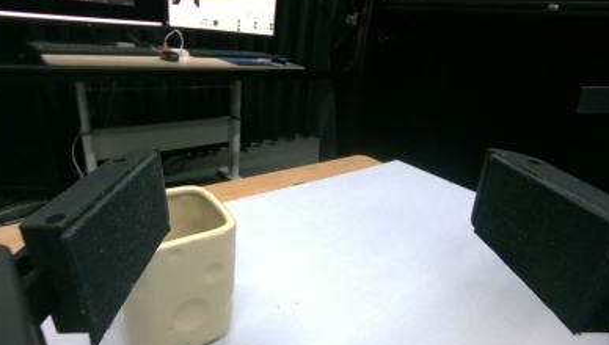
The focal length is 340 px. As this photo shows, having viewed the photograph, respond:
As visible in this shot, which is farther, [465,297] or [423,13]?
[423,13]

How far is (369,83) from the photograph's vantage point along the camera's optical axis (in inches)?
61.88

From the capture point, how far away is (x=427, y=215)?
524 millimetres

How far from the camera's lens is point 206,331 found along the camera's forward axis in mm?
259

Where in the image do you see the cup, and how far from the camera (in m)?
[179, 286], 0.227 m

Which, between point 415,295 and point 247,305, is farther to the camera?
point 415,295

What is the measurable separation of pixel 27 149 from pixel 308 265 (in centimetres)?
157.2

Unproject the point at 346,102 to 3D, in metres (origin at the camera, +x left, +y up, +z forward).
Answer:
(-0.193, 0.326, 1.603)

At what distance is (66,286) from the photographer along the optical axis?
6.0cm

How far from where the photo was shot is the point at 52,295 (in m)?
0.060

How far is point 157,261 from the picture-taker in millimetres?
211

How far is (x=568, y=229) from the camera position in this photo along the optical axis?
0.072 m

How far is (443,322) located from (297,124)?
8.354 ft

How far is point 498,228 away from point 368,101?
61.75 inches

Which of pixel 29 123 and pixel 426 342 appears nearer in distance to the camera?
pixel 426 342

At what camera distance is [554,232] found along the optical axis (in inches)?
2.94

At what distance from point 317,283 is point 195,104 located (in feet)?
6.271

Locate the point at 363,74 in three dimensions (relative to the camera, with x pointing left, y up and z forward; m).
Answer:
(-0.262, 0.439, 1.537)
